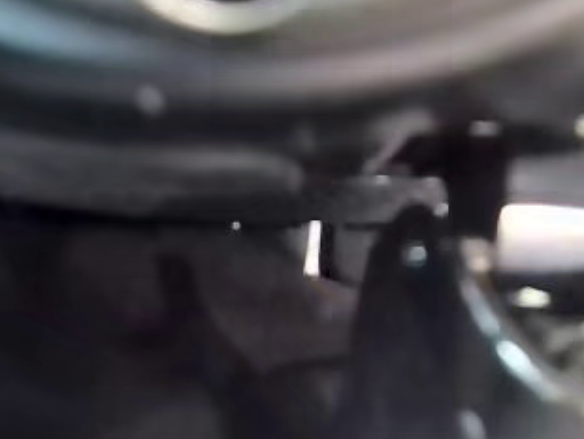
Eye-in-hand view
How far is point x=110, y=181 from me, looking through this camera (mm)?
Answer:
65 millimeters
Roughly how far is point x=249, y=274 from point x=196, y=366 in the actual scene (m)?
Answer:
0.020 meters
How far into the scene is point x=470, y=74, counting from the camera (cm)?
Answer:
5.5 centimeters
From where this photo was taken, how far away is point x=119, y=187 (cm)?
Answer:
6.6 centimeters
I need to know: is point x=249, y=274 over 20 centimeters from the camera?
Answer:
No
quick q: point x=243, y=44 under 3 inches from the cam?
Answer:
Yes
